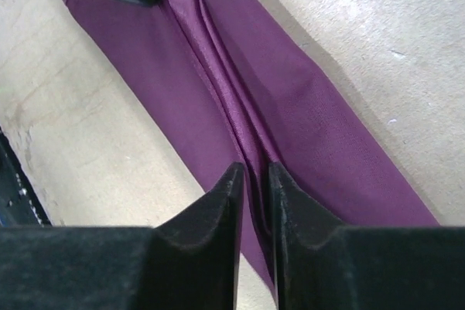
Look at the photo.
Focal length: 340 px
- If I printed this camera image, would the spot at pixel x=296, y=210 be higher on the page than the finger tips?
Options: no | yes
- no
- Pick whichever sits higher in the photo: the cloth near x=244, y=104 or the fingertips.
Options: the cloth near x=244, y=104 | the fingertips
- the cloth near x=244, y=104
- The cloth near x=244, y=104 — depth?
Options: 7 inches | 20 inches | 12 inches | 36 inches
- 7 inches
